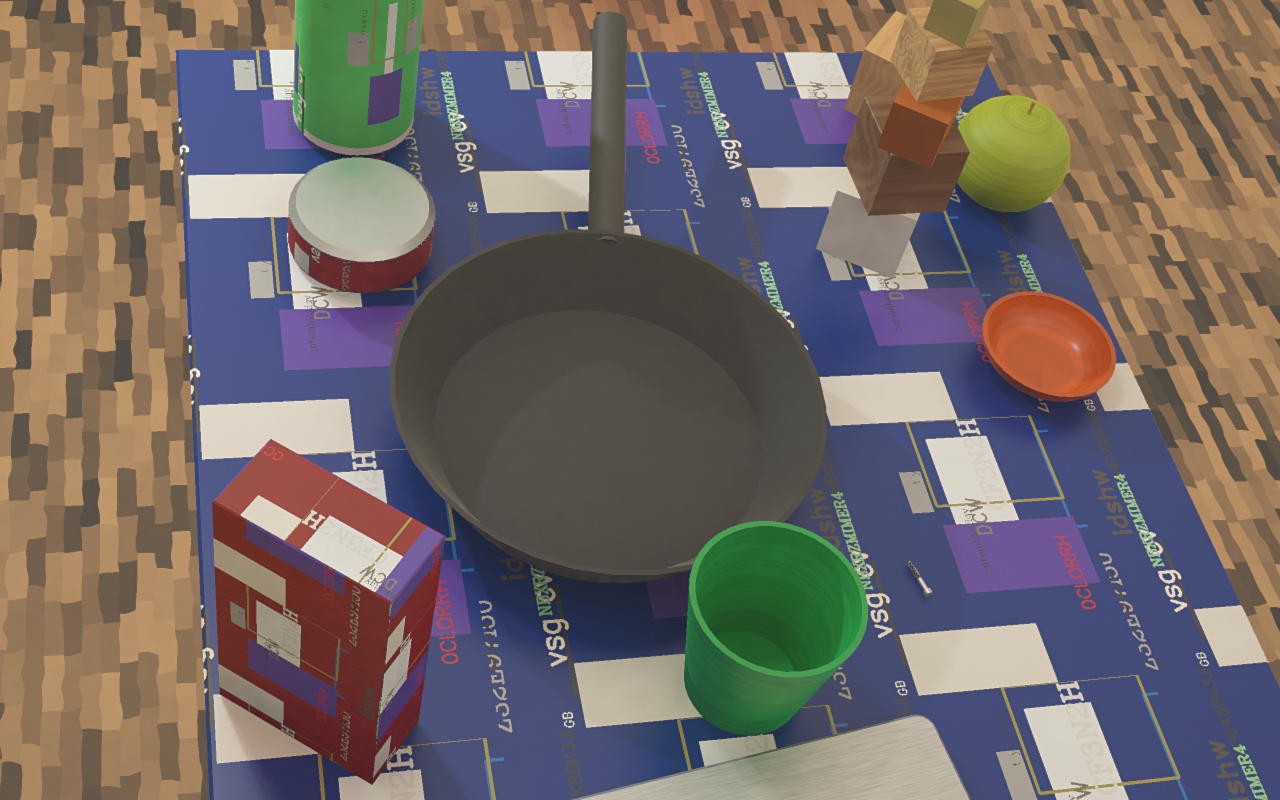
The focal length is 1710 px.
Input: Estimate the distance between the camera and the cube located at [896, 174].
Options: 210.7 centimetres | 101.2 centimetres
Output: 101.2 centimetres
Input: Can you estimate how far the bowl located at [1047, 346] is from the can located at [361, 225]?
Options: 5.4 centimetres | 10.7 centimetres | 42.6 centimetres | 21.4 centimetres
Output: 42.6 centimetres
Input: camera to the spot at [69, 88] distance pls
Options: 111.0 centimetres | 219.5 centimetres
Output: 219.5 centimetres
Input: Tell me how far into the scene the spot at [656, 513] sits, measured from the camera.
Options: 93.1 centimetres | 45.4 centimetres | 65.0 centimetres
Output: 93.1 centimetres
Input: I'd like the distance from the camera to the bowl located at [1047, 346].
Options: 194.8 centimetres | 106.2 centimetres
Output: 106.2 centimetres
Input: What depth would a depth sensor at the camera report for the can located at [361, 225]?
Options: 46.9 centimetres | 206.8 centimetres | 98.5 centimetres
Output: 98.5 centimetres
